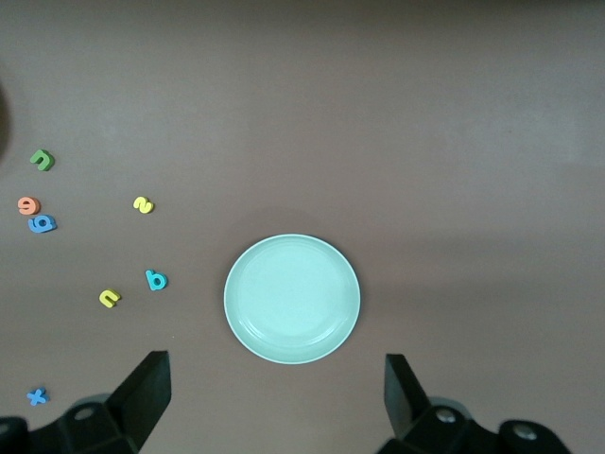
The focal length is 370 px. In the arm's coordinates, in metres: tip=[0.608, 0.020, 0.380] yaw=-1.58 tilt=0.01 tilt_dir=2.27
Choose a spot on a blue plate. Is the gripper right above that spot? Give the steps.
Blue plate: at (293, 298)
Spot straight below the gripper: (296, 239)
Gap right in the picture ≈ -0.007 m
Gap up in the picture ≈ -0.092 m
Picture right, in the arm's axes = (cos(yaw), sin(yaw)) = (cos(-1.58), sin(-1.58)) = (-0.009, -1.000)
Picture up, in the arm's axes = (-sin(yaw), cos(yaw)) = (1.000, -0.009)
Move = gap right · picture right + gap up · picture up = -0.007 · (-0.009, -1.000) + (-0.092) · (1.000, -0.009) = (-0.092, 0.008) m
Target = tip + move = (0.608, 0.020) + (-0.092, 0.008) = (0.516, 0.028) m
Distance to move = √((-0.092)² + 0.008²) = 0.092 m
Lined up (within 0.02 m)? 0.092 ≥ 0.02, so no
